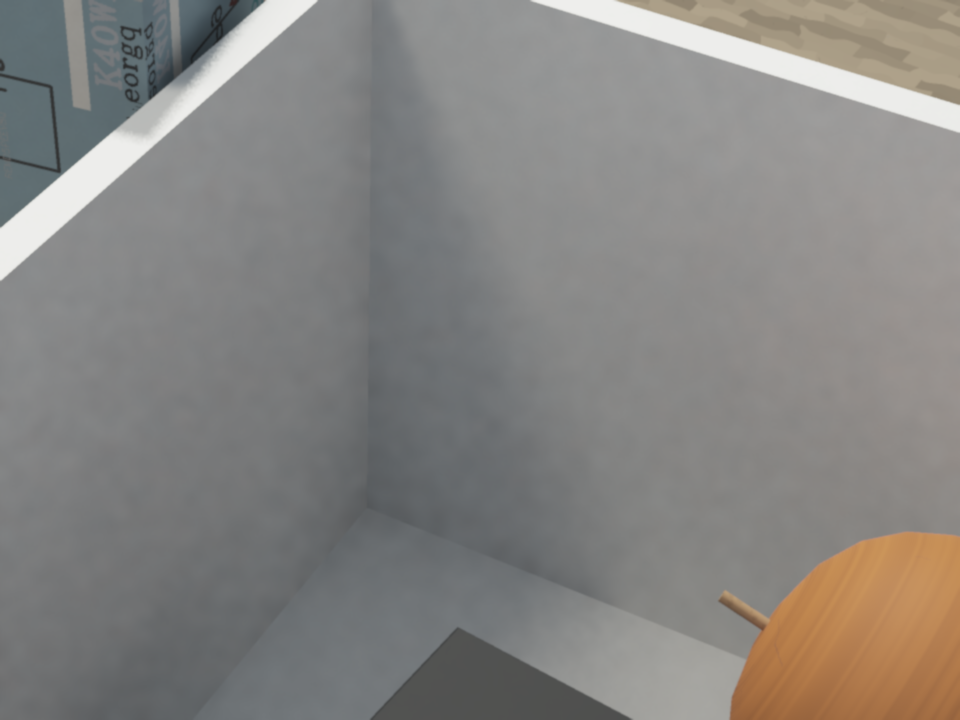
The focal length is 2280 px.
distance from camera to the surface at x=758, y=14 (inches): 84.1
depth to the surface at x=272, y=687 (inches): 21.7
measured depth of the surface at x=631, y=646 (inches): 22.3
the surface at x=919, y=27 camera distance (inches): 83.8
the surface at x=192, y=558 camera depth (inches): 20.2
